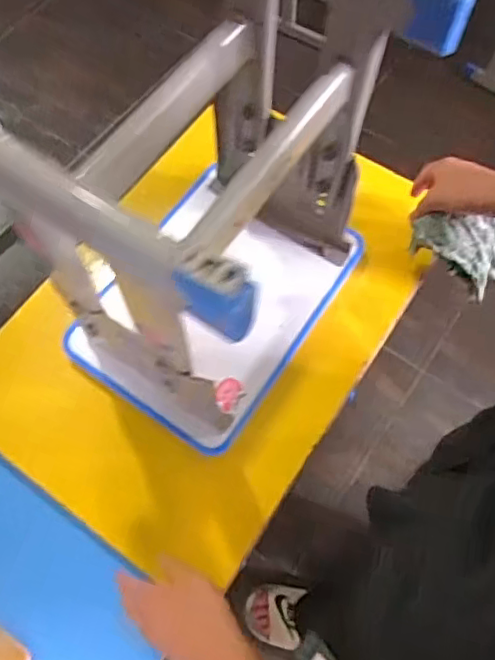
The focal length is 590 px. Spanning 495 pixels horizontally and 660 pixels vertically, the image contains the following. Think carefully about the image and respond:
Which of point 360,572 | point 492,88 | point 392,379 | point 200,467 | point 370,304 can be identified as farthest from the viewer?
point 492,88

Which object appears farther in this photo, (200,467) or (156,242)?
(200,467)

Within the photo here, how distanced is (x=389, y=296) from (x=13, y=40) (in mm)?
1442

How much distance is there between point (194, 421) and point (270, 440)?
3.52 inches

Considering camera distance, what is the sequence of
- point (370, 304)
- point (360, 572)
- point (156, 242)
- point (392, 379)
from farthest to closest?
point (392, 379)
point (360, 572)
point (370, 304)
point (156, 242)

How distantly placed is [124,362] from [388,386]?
0.930 metres

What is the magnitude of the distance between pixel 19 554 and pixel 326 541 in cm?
75.7

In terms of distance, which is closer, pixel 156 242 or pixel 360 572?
pixel 156 242

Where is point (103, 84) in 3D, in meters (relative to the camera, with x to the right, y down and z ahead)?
(-0.436, -0.744, 1.723)

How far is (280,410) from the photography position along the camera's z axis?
676 mm

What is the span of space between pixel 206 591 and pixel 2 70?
1678 millimetres

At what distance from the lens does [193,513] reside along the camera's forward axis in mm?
637

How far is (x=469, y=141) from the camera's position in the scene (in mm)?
1741

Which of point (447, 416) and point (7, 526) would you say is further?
point (447, 416)

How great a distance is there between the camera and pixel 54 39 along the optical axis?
162.1 cm

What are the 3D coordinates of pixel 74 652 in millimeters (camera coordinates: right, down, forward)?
(-178, 330, 623)

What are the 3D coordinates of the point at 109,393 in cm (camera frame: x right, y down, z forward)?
(-15.6, 7.1, 66.5)

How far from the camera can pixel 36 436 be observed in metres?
0.664

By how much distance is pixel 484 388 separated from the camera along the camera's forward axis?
1.445 metres

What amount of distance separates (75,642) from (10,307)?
1026mm

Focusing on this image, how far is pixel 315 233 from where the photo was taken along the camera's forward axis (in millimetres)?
717

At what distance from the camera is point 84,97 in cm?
175.4

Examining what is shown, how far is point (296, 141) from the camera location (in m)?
0.447
